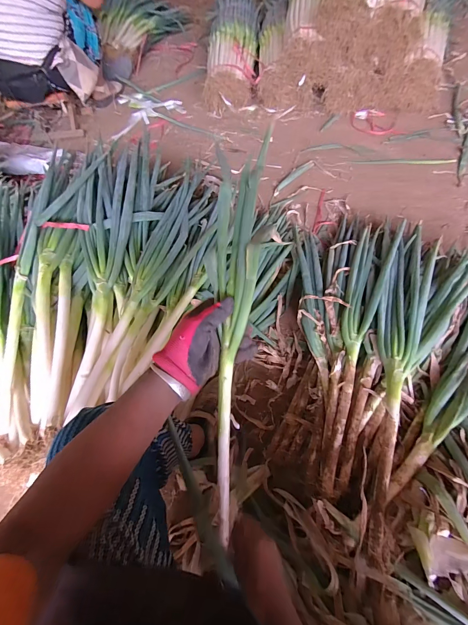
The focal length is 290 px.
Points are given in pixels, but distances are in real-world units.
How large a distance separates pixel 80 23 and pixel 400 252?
1.680 m

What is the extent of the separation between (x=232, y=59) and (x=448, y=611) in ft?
6.623

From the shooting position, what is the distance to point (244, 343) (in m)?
0.379

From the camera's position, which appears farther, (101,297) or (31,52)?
(31,52)

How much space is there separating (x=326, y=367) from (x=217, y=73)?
150.4 cm

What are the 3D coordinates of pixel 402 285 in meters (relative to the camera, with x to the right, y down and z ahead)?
(0.462, -0.075, 0.792)

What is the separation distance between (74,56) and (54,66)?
0.336 feet

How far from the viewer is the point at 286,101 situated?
1.394 meters

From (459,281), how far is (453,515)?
572 millimetres

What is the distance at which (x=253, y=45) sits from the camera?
156.3 centimetres

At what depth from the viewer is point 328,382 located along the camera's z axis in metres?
0.709

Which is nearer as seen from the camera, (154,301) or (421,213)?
(154,301)

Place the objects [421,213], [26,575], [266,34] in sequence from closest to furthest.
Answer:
[26,575]
[421,213]
[266,34]

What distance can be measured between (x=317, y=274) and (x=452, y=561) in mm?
678

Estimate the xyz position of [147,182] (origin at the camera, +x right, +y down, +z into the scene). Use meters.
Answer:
(-0.252, -0.380, 0.846)

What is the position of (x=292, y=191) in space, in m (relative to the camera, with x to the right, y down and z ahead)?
(0.237, -0.487, 1.162)

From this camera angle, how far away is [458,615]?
1.468ft

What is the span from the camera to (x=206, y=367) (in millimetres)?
348

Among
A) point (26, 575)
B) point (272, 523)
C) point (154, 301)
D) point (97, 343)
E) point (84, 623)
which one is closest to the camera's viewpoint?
point (26, 575)

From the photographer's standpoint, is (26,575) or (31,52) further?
(31,52)

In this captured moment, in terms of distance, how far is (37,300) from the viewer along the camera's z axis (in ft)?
2.137

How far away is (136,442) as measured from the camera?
0.312m

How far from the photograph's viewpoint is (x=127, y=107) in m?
1.603
